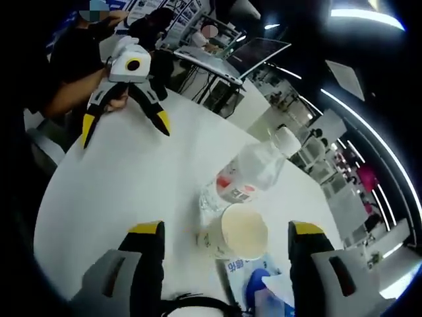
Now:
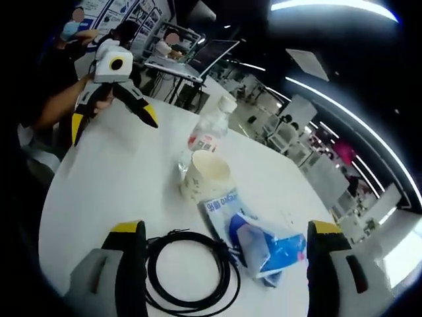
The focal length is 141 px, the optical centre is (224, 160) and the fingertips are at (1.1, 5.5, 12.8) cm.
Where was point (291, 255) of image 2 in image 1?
out of view
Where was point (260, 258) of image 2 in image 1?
out of view
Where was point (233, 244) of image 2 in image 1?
[248, 306]
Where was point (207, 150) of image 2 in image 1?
[242, 203]
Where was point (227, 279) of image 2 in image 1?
out of view
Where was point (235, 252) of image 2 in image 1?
[247, 315]
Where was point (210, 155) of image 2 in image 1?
[246, 215]
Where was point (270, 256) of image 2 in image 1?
out of view
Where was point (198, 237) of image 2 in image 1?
[212, 302]
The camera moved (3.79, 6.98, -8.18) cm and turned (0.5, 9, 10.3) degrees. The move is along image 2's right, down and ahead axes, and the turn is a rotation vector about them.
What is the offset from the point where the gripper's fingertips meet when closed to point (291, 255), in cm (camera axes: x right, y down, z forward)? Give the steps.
Same point in image 1: out of view, so can't triangulate
Estimated depth ≈ 18.6 cm
Right of the camera ≈ 11.8 cm
Down from the camera ≈ 16.8 cm
From the fingertips = (right, down, depth) - fingertips = (11.8, 16.8, 18.6) - (1.1, 5.5, 12.8) = (10.7, 11.3, 5.8) cm
Would the fingertips close on that exact spot? no
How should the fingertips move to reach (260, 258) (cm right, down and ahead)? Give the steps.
Same point in image 1: out of view, so can't triangulate
Estimated depth ≈ 16.8 cm
Right of the camera ≈ 5.3 cm
Down from the camera ≈ 14.5 cm
From the fingertips = (right, down, depth) - fingertips = (5.3, 14.5, 16.8) - (1.1, 5.5, 12.8) = (4.2, 9.0, 4.0) cm
Would the fingertips close on that exact spot? no
